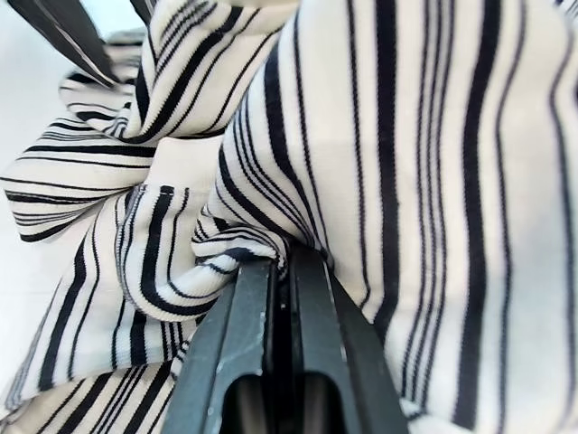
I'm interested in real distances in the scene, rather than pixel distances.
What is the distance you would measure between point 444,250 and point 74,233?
0.463 ft

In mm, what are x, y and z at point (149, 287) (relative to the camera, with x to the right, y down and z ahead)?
(-45, 17, 89)

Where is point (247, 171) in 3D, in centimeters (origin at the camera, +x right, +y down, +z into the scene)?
(-1.2, -1.8, 7.9)

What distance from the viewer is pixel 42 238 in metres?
0.118

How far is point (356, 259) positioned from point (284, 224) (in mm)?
24

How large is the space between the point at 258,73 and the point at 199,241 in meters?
0.055

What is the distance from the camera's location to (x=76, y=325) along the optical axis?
3.75 inches

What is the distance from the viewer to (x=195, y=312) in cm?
8.5

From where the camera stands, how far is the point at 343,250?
0.259 ft

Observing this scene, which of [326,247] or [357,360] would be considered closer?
[357,360]

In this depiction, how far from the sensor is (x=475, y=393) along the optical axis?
0.066 meters

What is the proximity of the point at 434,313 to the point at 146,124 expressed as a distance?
121 mm

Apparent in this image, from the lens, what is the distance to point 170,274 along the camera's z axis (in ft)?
0.300

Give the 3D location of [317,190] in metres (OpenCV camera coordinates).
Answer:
(0.008, -0.011, 0.073)

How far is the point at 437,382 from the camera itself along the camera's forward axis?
2.63 inches

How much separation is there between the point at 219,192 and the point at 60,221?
0.268ft

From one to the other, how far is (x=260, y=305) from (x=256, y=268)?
0.046 ft

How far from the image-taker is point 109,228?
11.2 centimetres

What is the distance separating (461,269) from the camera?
0.075 meters
